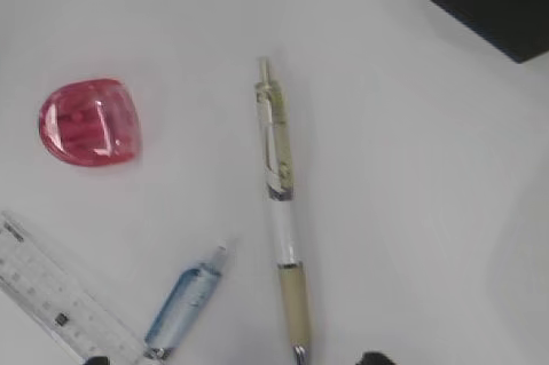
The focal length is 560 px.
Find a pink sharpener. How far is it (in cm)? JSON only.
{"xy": [92, 123], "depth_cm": 25.2}
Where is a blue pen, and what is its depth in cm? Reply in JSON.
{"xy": [189, 308], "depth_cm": 26.9}
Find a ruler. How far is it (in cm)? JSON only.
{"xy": [102, 342], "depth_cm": 28.0}
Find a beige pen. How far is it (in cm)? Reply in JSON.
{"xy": [283, 219], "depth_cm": 26.5}
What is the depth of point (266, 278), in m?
0.275
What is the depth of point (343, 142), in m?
0.268
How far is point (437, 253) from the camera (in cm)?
27.2
